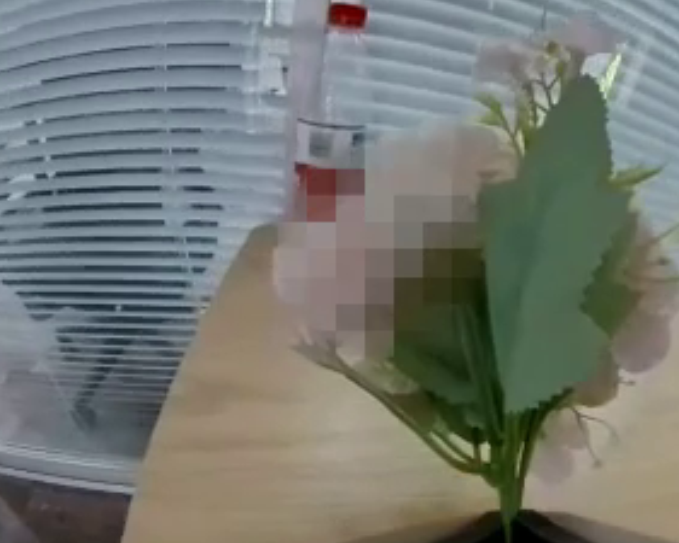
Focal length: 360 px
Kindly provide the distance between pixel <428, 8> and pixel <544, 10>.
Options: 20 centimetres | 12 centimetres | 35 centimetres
12 centimetres
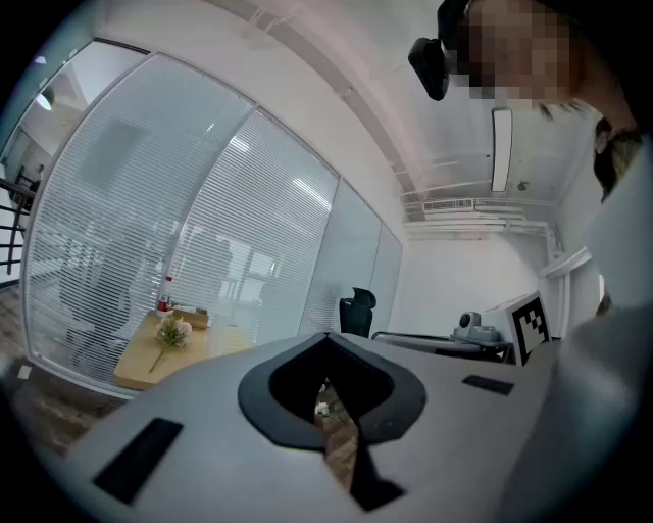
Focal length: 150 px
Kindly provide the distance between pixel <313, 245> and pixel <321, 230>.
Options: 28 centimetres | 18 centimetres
18 centimetres
